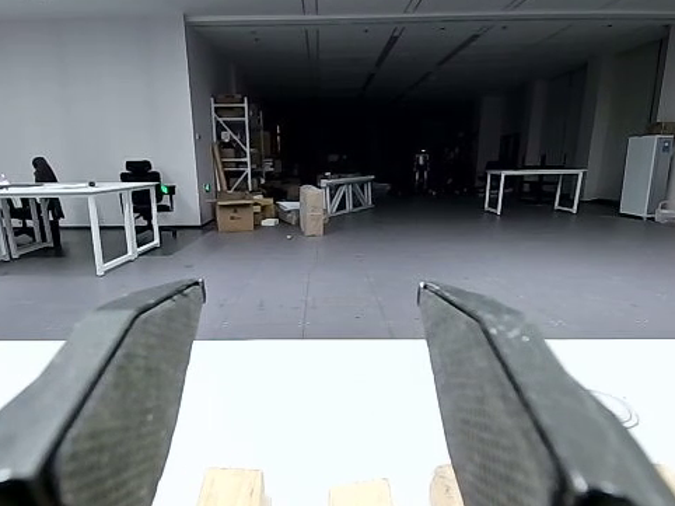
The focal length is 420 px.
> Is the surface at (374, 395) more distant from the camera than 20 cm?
yes
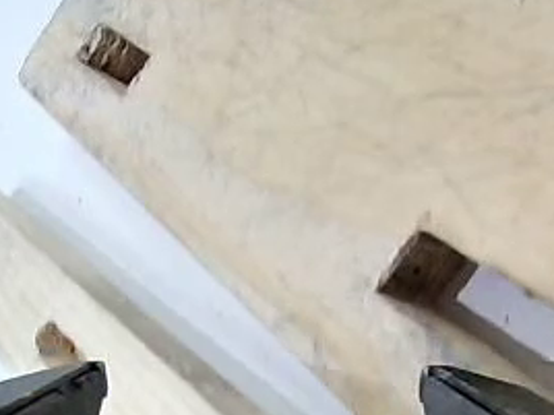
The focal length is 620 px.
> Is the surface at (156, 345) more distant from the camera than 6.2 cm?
yes
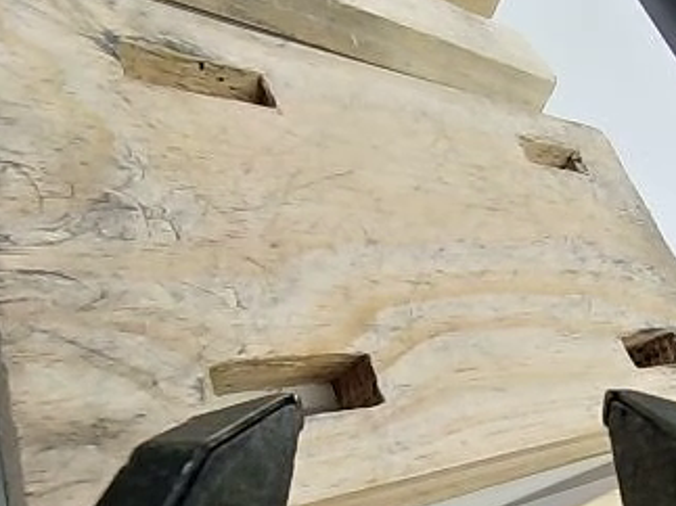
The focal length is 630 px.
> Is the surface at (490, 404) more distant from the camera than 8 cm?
yes
